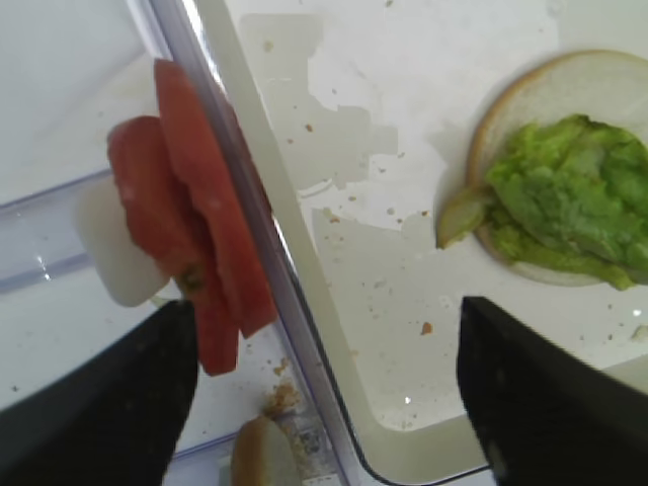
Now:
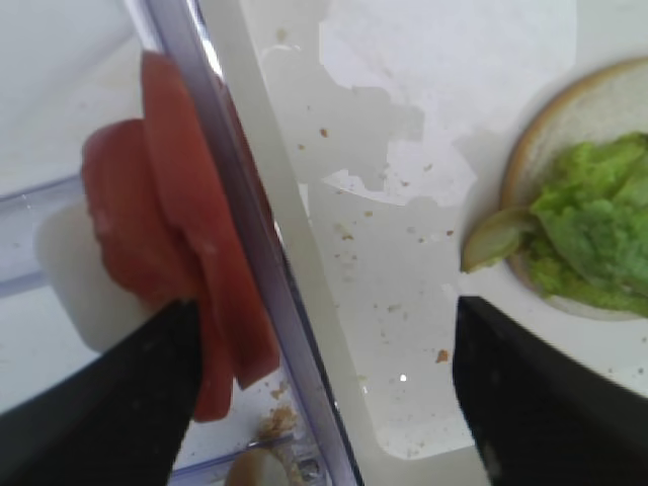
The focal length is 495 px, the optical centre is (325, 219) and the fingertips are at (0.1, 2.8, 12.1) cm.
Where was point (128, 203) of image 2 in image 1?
[146, 174]
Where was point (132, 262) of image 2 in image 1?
[150, 224]
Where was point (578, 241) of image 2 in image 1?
[528, 205]
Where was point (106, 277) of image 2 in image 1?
[129, 240]
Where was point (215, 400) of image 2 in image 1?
[222, 353]
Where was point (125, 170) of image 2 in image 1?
[143, 150]
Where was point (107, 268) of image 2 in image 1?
[130, 231]
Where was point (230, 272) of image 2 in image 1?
[231, 227]
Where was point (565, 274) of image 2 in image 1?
[524, 240]
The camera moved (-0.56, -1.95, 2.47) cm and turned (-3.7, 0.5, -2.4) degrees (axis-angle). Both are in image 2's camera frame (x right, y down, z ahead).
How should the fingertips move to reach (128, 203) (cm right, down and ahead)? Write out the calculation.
Same point in image 1: (146, 174)
Lens distortion: small
Without the rotation = (146, 174) rotated by (3.7, -0.5, 2.4) degrees = (142, 134)
Disparity in y = 134 - 203 = -69 px
Pixels from centre = 134 - 219 = -85 px
Depth = (focal length × move down - pixels from centre × move ahead) / disparity = (495 × (-1.95) - (-85) × 2.47) / (-69) = (-965.25 - (-209.95)) / (-69) = -755.3 / (-69) = 10.9 cm
Right of the camera = (x - centre x) × depth / focal length = (128 - 325) × 10.9 / 495 = -4.3 cm
Down from the camera = (y - centre y) × depth / focal length = (203 - 219) × 10.9 / 495 = -0.4 cm
From the fingertips = (right, down, depth) - fingertips = (-4.3, -0.4, 10.9) - (0.1, 2.8, 12.1) = (-4.4, -3.2, -1.2) cm
Is that point where the fingertips would close? no
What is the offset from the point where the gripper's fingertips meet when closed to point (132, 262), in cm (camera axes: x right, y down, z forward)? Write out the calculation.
Same point in image 1: (150, 224)
Lens distortion: small
Without the rotation = (150, 224) rotated by (3.7, -0.5, 2.4) degrees = (145, 185)
Disparity in y = 185 - 262 = -77 px
Pixels from centre = 185 - 219 = -34 px
Depth = (focal length × move down - pixels from centre × move ahead) / disparity = (495 × (-1.95) - (-34) × 2.47) / (-77) = (-965.25 - (-83.98)) / (-77) = -881.27 / (-77) = 11.4 cm
Right of the camera = (x - centre x) × depth / focal length = (132 - 325) × 11.4 / 495 = -4.4 cm
Down from the camera = (y - centre y) × depth / focal length = (262 - 219) × 11.4 / 495 = 1.0 cm
From the fingertips = (right, down, depth) - fingertips = (-4.4, 1.0, 11.4) - (0.1, 2.8, 12.1) = (-4.5, -1.8, -0.7) cm
Is that point where the fingertips would close? no
